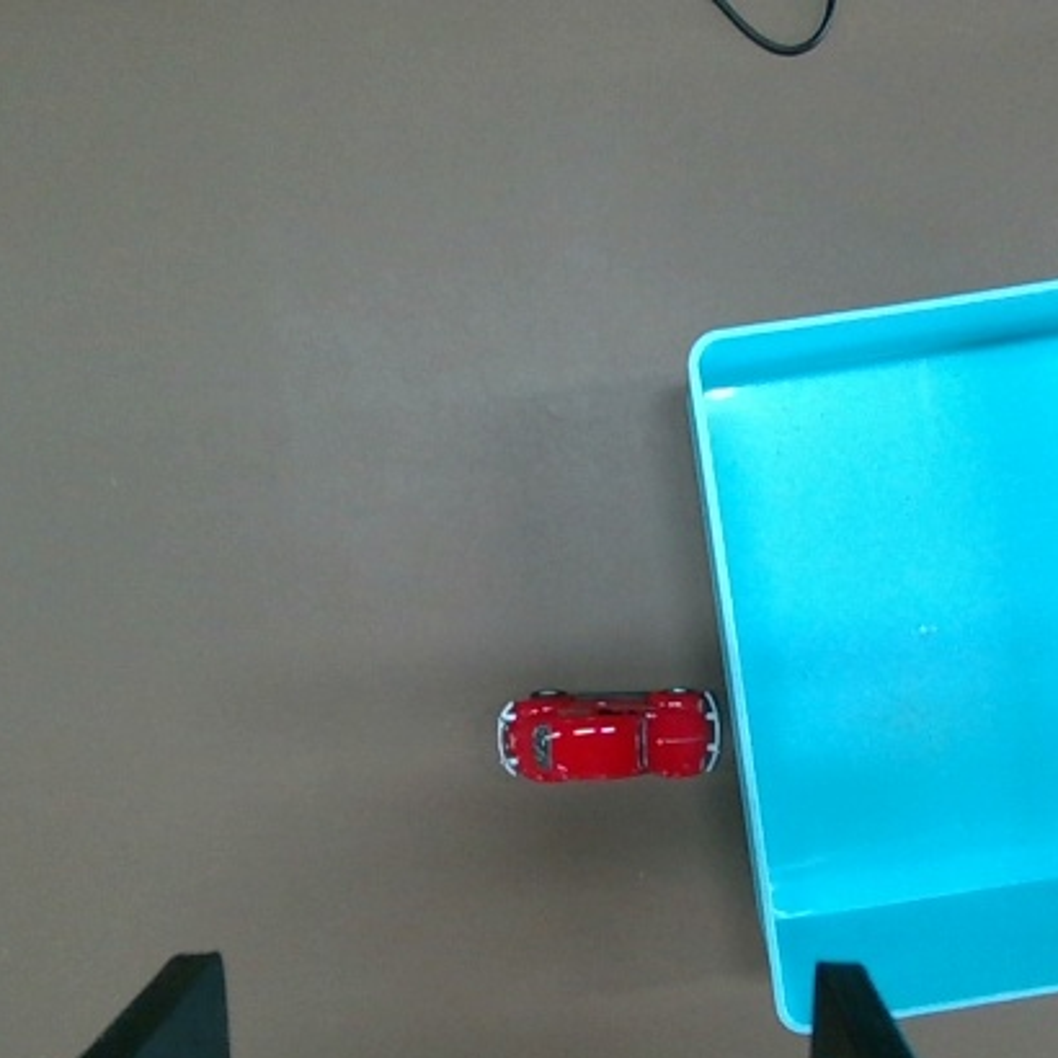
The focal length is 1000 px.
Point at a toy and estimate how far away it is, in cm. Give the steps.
Location: (556, 736)
Edge pixels: (499, 735), (718, 735)
Size in the image = 718 - 499 = 219 px
Real size: about 11.5 cm
Distance = focal length * real size / size in the image = 1000 * 11.5 / 219 = 52.5 cm
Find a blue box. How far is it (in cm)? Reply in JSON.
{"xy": [987, 527], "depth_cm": 53.2}
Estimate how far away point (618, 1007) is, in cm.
56.3
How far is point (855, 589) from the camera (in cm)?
53.5
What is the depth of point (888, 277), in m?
0.519
